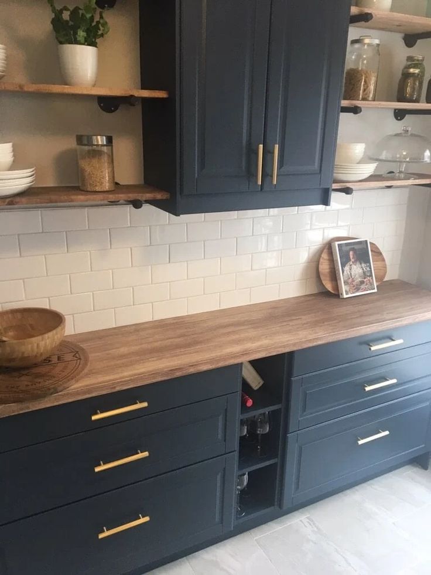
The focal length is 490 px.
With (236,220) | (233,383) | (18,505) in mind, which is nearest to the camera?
(18,505)

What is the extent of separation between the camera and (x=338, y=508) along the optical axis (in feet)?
7.42

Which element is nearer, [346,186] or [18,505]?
[18,505]

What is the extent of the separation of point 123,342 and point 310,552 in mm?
1175

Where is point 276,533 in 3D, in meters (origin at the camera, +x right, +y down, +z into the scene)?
(0.26, 1.07, 2.12)

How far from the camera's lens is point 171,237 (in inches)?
79.1

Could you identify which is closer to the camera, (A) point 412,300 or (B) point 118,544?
(B) point 118,544

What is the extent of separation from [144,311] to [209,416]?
0.53m

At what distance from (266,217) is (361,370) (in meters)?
0.79

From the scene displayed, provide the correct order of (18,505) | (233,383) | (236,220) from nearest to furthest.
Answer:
(18,505), (233,383), (236,220)

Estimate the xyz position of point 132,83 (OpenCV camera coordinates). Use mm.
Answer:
(-307, -750, 1789)

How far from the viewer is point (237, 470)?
194cm

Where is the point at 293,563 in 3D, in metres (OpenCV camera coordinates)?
(0.31, 1.12, 1.97)

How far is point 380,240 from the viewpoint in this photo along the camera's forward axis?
2.61 m

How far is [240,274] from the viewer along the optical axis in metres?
2.22

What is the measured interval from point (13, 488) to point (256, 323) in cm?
109

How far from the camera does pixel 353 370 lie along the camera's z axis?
209 cm

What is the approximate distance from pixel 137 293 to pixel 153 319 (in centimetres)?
14

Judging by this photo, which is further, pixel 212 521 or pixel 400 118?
pixel 400 118

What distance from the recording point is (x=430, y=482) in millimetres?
2451

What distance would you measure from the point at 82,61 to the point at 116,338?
3.18 feet

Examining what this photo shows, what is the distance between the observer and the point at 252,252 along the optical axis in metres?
2.22

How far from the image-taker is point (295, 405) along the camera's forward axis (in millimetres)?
1970
